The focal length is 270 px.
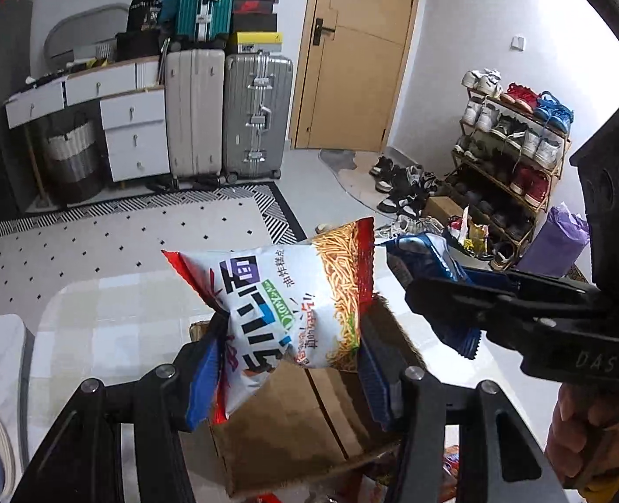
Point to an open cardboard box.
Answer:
[298, 431]

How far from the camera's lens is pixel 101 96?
3.135 feet

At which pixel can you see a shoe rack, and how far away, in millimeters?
(513, 151), 1355 millimeters

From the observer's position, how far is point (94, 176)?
4.279 ft

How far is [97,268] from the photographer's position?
0.99 m

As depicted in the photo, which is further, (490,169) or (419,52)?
(419,52)

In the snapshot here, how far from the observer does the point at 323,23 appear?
1.51 m

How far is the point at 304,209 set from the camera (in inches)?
60.88

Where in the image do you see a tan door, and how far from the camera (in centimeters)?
[355, 59], 181.6 centimeters

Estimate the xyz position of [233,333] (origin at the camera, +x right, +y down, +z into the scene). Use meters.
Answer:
(-0.029, 0.031, 0.095)

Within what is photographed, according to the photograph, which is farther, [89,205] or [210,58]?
[89,205]

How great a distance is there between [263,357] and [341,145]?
8.338ft

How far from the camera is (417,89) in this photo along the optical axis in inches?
86.03

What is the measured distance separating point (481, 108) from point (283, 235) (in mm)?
1636

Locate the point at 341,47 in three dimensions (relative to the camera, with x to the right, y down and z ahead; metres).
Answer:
(0.288, -1.645, 1.701)

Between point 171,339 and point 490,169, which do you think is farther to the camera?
point 490,169

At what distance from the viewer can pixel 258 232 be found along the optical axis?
136.0 centimetres

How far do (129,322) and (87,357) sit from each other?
0.10 m

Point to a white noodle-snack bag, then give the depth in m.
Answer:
[285,308], 0.097 m

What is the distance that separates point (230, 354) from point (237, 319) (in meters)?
0.02

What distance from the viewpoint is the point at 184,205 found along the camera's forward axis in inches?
56.37
